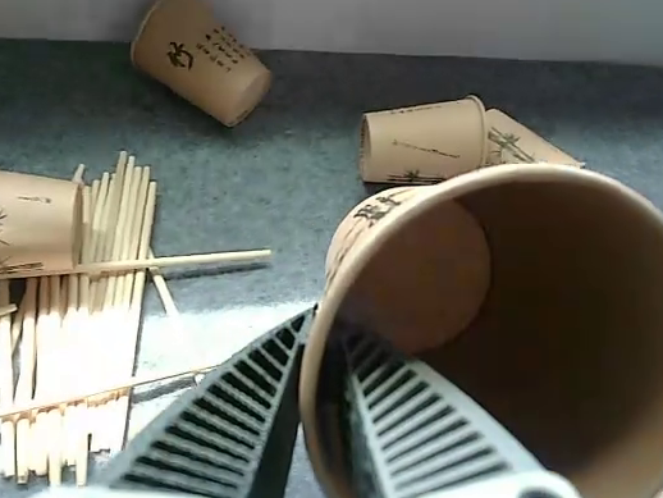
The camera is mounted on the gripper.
Depth check: is the spot at pixel column 190, row 373 in front of the spot at pixel column 191, row 474 from the camera's point of view?
A: No
B: Yes
Answer: A
Depth check: is the spot at pixel column 283, row 309 in front of the spot at pixel column 184, row 446 from the camera's point of view?
A: Yes
B: No
Answer: B
Depth check: is the spot at pixel column 49, row 295 in front of the spot at pixel column 213, row 410 from the camera's point of view?
A: Yes
B: No
Answer: B
What is the depth value of the spot at pixel column 275, row 374?
A: 11.5 cm
B: 1.7 cm
C: 6.0 cm
D: 3.2 cm
Answer: A
Distance, the spot at pixel column 213, row 410 to the spot at pixel column 283, row 309?
A: 17.0 cm
B: 28.8 cm
Answer: B
Any idea how far the spot at pixel column 275, row 374 is from the spot at pixel column 191, row 474?
A: 3.0 cm
B: 1.8 cm
C: 4.9 cm
D: 8.1 cm
Answer: A
How far is the spot at pixel column 184, row 446 from the spot at pixel column 49, row 295?
A: 14.8 cm
B: 31.1 cm
Answer: B
